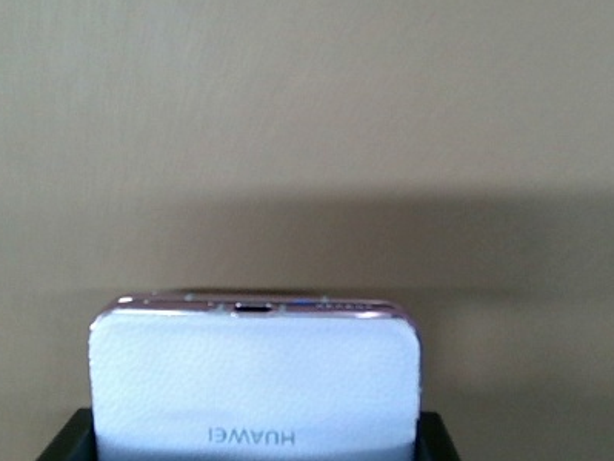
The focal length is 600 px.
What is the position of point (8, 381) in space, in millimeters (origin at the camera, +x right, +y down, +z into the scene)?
(-89, 45, 176)

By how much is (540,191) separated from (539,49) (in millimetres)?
38

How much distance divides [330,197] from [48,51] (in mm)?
88

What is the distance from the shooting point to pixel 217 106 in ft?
0.534

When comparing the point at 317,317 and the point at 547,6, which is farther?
the point at 547,6

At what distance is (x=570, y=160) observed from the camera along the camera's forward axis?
162 millimetres

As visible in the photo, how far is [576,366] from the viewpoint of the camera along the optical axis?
17.0 centimetres

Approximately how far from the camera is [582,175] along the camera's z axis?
0.162 metres

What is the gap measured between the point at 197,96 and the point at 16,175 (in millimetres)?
57

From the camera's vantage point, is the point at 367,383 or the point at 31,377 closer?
the point at 367,383

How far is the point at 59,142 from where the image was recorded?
0.166 m

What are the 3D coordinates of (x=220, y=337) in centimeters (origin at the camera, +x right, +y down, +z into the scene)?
(-1.9, 2.4, 13.2)

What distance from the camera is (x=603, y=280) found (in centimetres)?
16.6

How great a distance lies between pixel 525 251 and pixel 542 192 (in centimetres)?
1.7

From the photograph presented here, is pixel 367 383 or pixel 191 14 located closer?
pixel 367 383

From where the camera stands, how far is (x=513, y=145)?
16.2 centimetres

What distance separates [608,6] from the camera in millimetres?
156

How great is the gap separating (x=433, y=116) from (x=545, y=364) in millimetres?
78

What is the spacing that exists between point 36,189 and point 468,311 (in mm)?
127

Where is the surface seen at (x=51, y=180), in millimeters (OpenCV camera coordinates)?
(-72, -14, 167)

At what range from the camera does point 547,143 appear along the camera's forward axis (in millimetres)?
161
